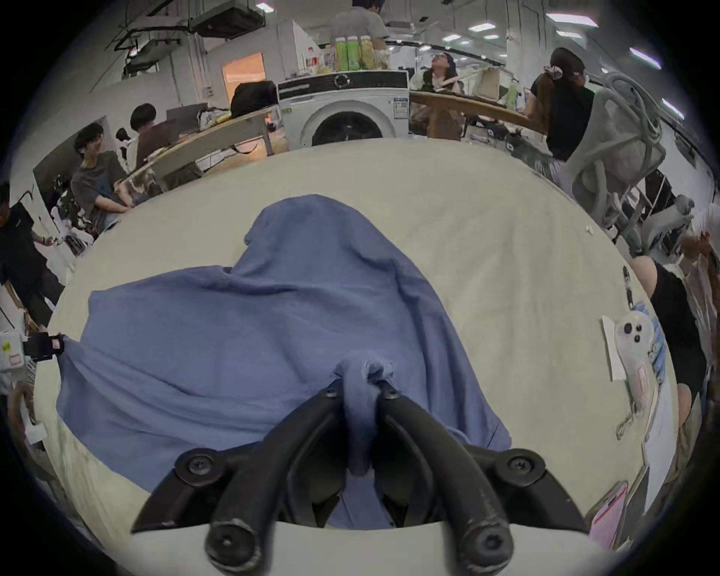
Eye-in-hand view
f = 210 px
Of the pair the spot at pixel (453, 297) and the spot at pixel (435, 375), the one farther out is the spot at pixel (453, 297).
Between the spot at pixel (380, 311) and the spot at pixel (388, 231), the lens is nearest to the spot at pixel (380, 311).
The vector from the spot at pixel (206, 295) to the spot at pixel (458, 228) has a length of 31 centimetres.
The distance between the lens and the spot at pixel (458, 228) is 25 centimetres.
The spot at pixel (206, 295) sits 19 centimetres from the camera.
